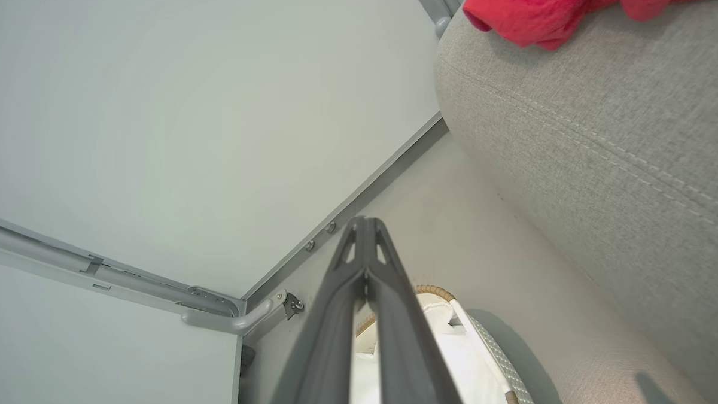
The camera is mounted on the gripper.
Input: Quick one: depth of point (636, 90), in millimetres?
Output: Approximately 155 millimetres.
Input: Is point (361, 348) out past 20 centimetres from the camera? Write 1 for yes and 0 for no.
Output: 1
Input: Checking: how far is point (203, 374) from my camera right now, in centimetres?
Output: Looks like 70.2 centimetres.
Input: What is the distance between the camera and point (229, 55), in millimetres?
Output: Maybe 537 millimetres.
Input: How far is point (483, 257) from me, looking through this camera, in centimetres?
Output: Roughly 53.2 centimetres from the viewpoint.
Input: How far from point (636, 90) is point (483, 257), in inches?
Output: approx 16.4 inches
